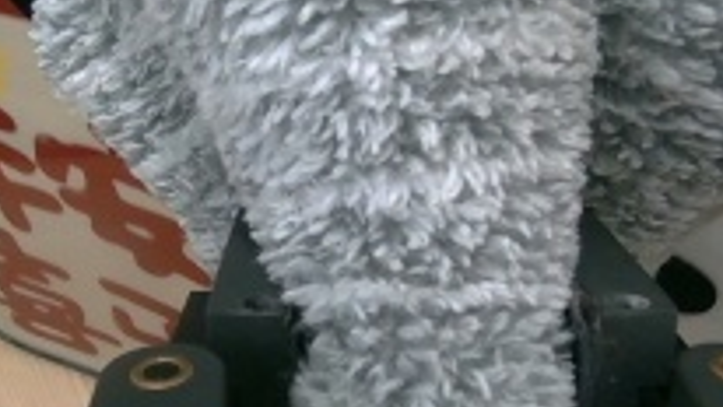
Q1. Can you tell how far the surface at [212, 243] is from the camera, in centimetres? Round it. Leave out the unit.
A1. 11

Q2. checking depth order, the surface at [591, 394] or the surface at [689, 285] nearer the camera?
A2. surface at [591, 394]

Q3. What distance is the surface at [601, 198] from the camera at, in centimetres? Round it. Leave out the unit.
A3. 10

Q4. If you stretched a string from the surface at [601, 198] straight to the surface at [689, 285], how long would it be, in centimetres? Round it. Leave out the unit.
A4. 4

